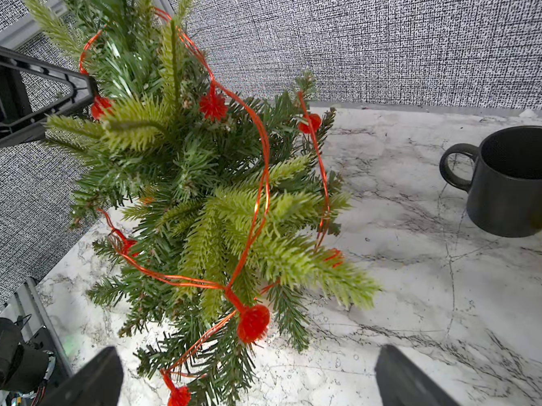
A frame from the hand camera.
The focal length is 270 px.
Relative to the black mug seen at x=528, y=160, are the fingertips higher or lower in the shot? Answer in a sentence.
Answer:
The fingertips are lower in the shot.
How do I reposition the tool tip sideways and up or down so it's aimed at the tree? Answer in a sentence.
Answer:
In its own frame, the gripper should go toward the tree by 2 inches left and 2 inches up.
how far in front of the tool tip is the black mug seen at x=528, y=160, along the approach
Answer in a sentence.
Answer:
Along the gripper's pointing direction, the black mug lies ahead of the fingertips by 10 inches.
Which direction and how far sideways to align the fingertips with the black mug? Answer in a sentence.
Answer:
To be in line with the black mug, the fingertips should slide 13 inches right.
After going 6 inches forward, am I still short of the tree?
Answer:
No
